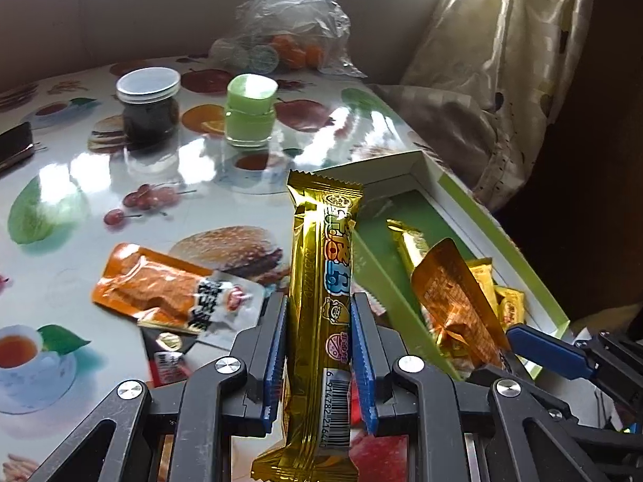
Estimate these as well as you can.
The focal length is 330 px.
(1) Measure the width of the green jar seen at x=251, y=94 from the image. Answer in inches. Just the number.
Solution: 2.0
